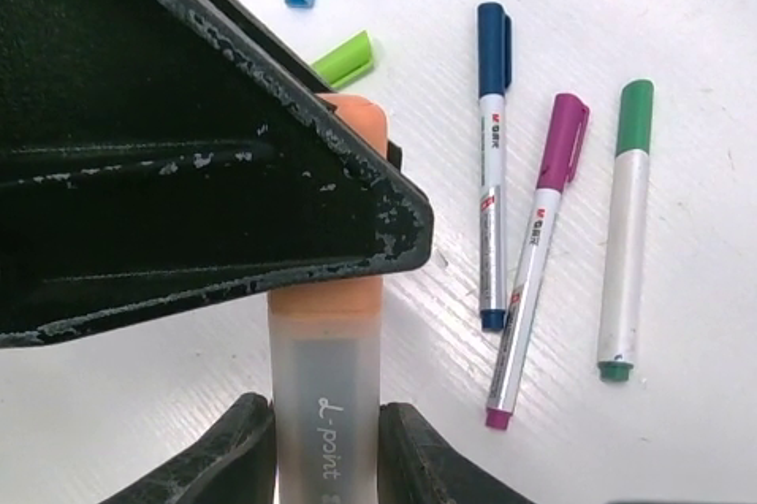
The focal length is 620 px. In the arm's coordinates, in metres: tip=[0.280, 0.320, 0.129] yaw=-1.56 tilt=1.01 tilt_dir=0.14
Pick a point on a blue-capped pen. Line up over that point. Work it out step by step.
Blue-capped pen: pixel (491, 19)
Where the gripper would land: (327, 413)
Gap right in the picture ≈ 0.048 m
Gap up in the picture ≈ 0.167 m
Picture right, in the arm's axes = (cos(yaw), sin(yaw)) = (cos(-1.56), sin(-1.56)) = (0.011, -1.000)
Picture up, in the arm's axes = (-sin(yaw), cos(yaw)) = (1.000, 0.011)
Move = gap right × picture right + gap up × picture up = 0.048 × (0.011, -1.000) + 0.167 × (1.000, 0.011) = (0.168, -0.046) m
Goal = tip + move = (0.280, 0.320) + (0.168, -0.046) = (0.448, 0.274) m
Length of the move = √(0.168² + (-0.046)²) = 0.174 m
Lined up already (within 0.02 m)? 0.174 ≥ 0.02, so no
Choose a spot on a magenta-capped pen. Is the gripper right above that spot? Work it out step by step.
Magenta-capped pen: pixel (569, 119)
Where the gripper would land: (327, 413)
Gap right in the picture ≈ 0.077 m
Gap up in the picture ≈ 0.119 m
Picture right, in the arm's axes = (cos(yaw), sin(yaw)) = (cos(-1.56), sin(-1.56)) = (0.011, -1.000)
Picture up, in the arm's axes = (-sin(yaw), cos(yaw)) = (1.000, 0.011)
Move = gap right × picture right + gap up × picture up = 0.077 × (0.011, -1.000) + 0.119 × (1.000, 0.011) = (0.120, -0.076) m
Goal = tip + move = (0.280, 0.320) + (0.120, -0.076) = (0.400, 0.244) m
Length of the move = √(0.120² + (-0.076)²) = 0.142 m
Lined up (within 0.02 m)? 0.142 ≥ 0.02, so no
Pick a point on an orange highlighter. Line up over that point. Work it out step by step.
Orange highlighter: pixel (327, 324)
Where the gripper would land: (327, 413)
Gap right in the picture ≈ 0.006 m
Gap up in the picture ≈ 0.017 m
Picture right, in the arm's axes = (cos(yaw), sin(yaw)) = (cos(-1.56), sin(-1.56)) = (0.011, -1.000)
Picture up, in the arm's axes = (-sin(yaw), cos(yaw)) = (1.000, 0.011)
Move = gap right × picture right + gap up × picture up = 0.006 × (0.011, -1.000) + 0.017 × (1.000, 0.011) = (0.017, -0.006) m
Goal = tip + move = (0.280, 0.320) + (0.017, -0.006) = (0.297, 0.314) m
Length of the move = √(0.017² + (-0.006)²) = 0.018 m
Lined up already (within 0.02 m)? 0.018 < 0.02, so yes
